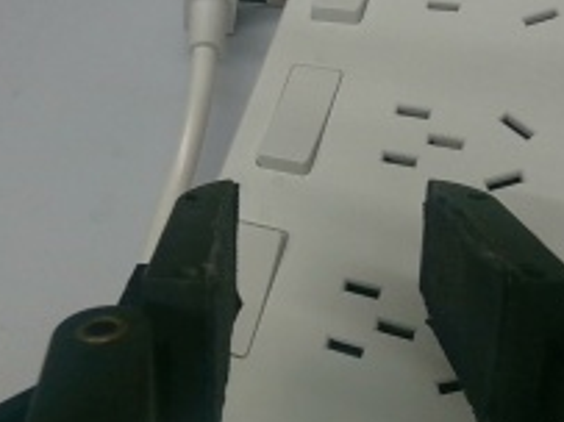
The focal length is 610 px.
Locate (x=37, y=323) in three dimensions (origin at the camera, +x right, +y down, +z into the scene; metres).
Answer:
(-0.071, 0.033, 0.176)

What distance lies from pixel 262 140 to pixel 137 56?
0.256ft

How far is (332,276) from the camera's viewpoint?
133 mm

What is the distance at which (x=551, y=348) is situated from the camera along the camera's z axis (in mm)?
72

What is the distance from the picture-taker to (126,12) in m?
0.214

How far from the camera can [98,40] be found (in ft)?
0.696

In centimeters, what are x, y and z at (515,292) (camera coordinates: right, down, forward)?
(2.7, 0.9, 7.0)

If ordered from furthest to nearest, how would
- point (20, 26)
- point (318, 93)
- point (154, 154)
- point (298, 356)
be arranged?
point (20, 26) → point (154, 154) → point (318, 93) → point (298, 356)

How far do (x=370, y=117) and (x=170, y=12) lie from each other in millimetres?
99

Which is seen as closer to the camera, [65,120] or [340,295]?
[340,295]

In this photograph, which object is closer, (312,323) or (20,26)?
(312,323)

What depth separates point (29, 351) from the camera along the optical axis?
17.3 centimetres

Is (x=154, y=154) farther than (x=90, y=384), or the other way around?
(x=154, y=154)

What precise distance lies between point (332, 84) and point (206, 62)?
0.040 meters

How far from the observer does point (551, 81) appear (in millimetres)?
137

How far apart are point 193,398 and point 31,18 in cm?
20.0

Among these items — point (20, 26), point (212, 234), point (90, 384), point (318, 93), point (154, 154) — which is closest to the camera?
point (90, 384)

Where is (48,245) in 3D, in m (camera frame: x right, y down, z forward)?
(-0.071, 0.011, 0.185)

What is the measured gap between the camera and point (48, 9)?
22.5 centimetres

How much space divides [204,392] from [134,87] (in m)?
0.148

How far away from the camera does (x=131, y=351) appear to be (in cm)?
6.1

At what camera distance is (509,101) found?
0.138 metres
